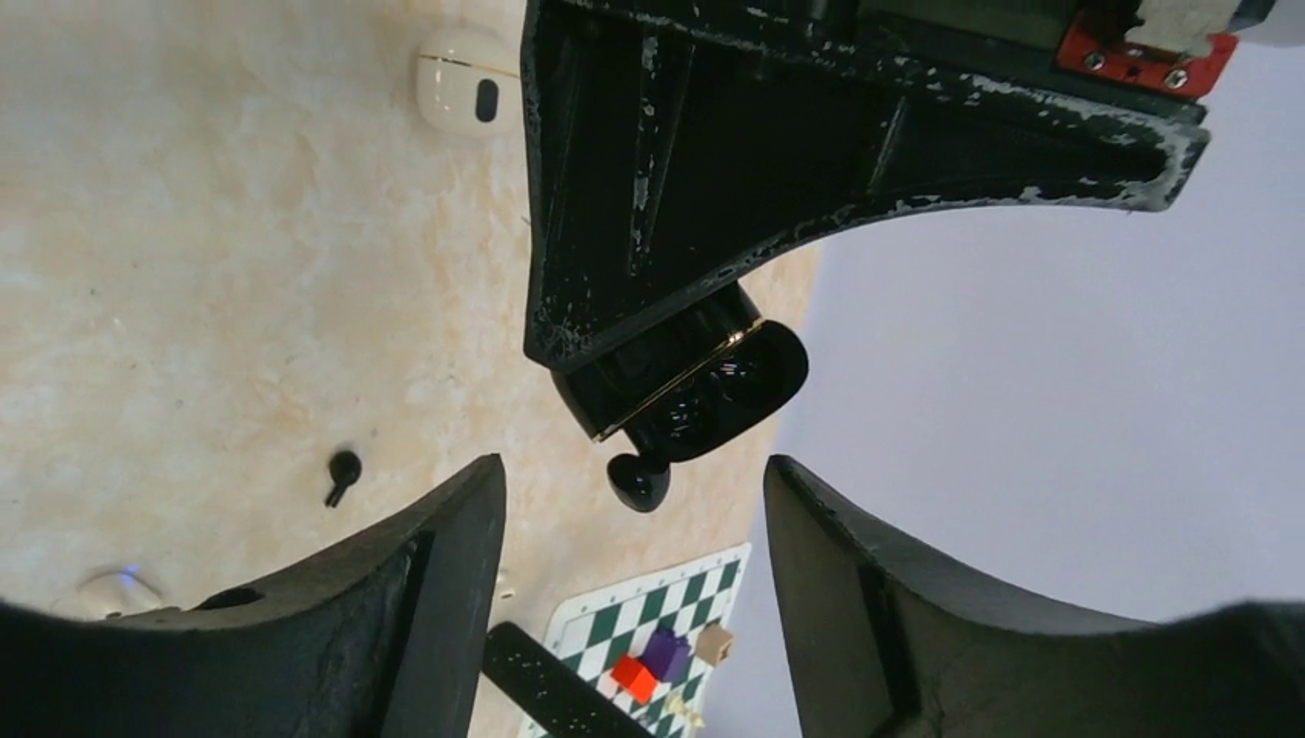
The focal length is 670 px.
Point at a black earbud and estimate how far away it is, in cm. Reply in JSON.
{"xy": [636, 472], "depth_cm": 16.2}
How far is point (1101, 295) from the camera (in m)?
0.574
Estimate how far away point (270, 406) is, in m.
0.296
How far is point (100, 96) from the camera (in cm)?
22.0
